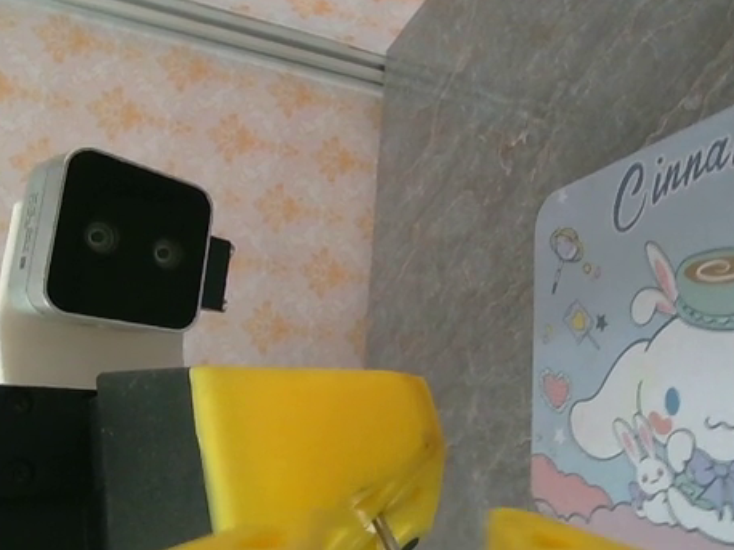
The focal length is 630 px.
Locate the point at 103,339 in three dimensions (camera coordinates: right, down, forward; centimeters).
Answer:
(-6.9, 1.7, 16.7)

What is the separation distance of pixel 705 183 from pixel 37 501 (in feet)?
0.612

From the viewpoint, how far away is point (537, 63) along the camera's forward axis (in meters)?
0.418

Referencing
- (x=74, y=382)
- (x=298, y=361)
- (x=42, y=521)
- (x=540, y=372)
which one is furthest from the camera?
(x=298, y=361)

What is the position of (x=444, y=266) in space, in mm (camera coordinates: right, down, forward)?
(64, -6, 512)

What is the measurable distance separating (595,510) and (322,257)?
0.574 metres

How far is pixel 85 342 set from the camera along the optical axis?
6.48 inches

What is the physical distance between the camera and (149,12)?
0.705 meters

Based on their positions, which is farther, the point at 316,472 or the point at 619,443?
the point at 619,443

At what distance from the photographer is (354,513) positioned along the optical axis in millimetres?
98

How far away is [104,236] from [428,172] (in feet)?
1.419

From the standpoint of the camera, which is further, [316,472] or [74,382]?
[74,382]

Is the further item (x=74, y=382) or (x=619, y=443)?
(x=619, y=443)

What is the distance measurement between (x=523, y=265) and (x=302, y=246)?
1.279ft

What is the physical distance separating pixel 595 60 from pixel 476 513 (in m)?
0.296

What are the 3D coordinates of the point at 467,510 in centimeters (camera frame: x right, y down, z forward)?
(7.0, 16.4, 42.6)

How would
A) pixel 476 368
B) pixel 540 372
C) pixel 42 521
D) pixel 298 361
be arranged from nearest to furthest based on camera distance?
pixel 42 521, pixel 540 372, pixel 476 368, pixel 298 361

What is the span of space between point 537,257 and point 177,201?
5.72 inches

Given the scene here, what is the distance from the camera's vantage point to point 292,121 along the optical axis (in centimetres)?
76.5

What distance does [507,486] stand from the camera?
383 mm

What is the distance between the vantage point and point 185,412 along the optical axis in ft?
0.351

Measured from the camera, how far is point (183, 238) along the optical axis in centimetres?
17.7

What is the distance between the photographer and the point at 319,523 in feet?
0.290
